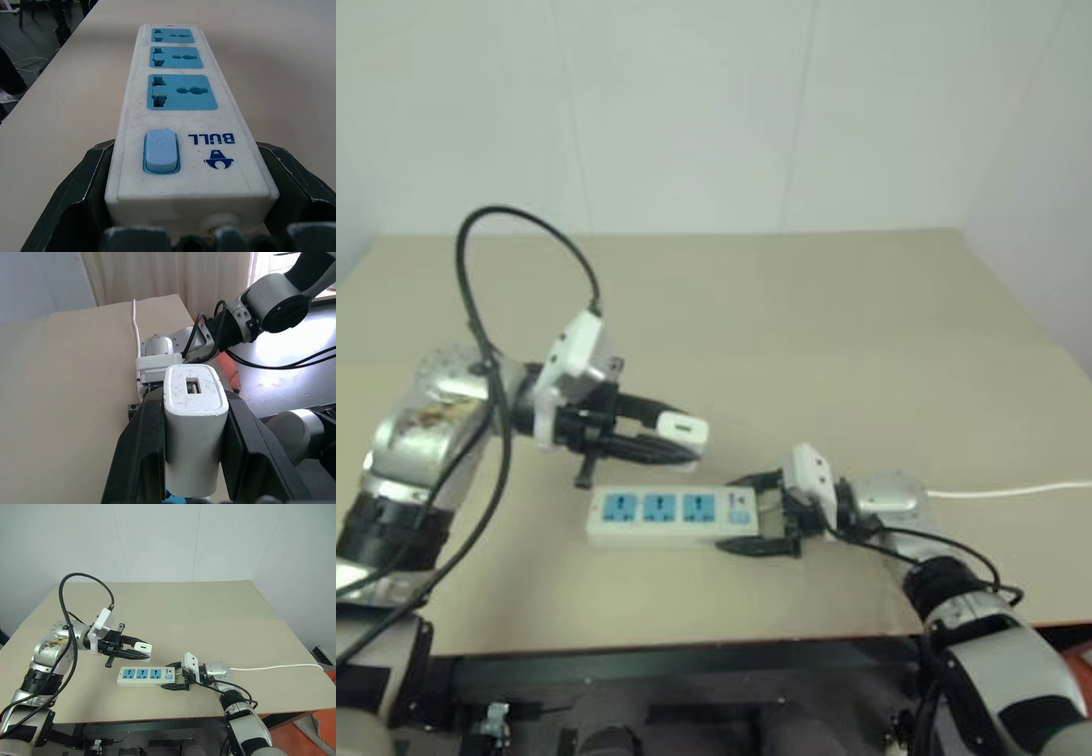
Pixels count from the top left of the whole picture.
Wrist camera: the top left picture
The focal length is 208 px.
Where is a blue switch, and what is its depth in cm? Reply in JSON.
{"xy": [161, 151], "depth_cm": 6.7}
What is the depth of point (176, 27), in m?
0.166
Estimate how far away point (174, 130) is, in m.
0.078
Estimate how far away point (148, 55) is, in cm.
12.7
